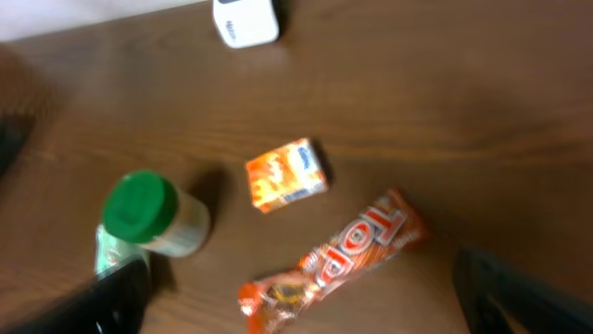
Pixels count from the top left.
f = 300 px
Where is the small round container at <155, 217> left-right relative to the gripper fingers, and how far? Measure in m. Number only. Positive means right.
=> -0.117
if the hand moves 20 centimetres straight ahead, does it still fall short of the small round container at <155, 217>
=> Nope.
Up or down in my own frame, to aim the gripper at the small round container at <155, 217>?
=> down
